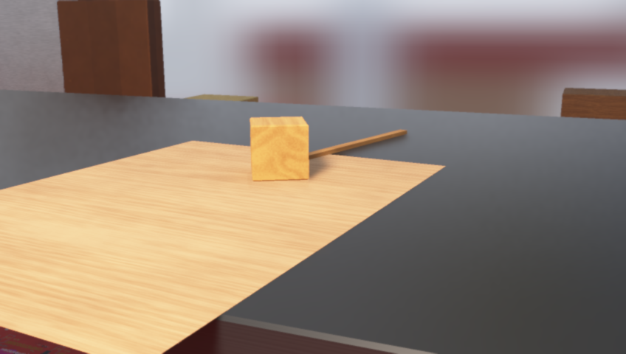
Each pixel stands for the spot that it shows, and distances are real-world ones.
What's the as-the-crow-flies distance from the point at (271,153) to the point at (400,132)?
around 24.9 cm
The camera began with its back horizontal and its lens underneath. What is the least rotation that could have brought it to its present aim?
around 77 deg
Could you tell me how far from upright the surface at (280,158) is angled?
around 0 deg
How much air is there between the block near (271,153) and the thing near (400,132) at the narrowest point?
around 0.9 cm
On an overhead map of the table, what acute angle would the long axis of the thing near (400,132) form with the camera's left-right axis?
around 52 deg
